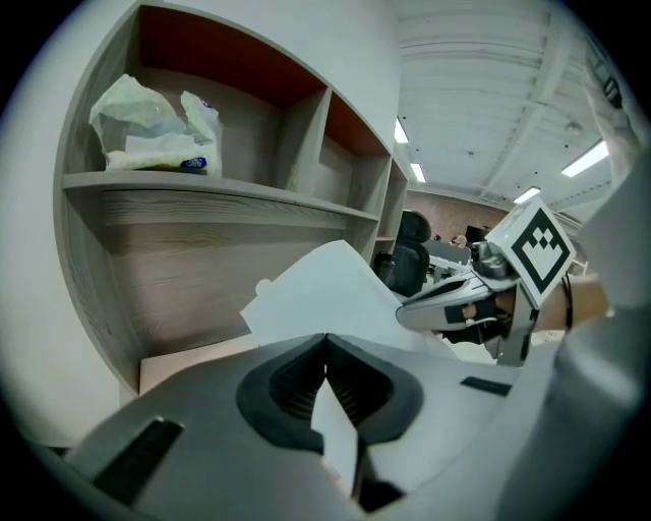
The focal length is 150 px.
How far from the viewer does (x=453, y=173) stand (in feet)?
9.26

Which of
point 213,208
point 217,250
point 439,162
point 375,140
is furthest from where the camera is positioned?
point 439,162

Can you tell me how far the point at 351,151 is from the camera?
0.44m

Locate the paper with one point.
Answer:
(320, 296)

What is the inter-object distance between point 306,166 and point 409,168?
4.18m

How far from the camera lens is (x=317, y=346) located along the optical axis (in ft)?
0.31

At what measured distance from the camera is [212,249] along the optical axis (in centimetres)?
25.6

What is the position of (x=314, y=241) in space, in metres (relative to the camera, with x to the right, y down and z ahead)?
(-0.034, -0.056, 0.468)

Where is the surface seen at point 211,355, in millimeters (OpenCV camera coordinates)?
(-205, 172, 210)

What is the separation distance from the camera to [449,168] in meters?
2.68

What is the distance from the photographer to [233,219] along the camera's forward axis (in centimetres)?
26.3

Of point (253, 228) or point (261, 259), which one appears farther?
point (261, 259)

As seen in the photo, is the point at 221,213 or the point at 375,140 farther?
the point at 375,140

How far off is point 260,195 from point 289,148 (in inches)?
5.24

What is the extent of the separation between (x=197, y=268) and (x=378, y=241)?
639mm

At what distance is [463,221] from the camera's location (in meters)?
3.52

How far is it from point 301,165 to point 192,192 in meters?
0.19

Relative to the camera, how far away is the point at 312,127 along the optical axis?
0.21m
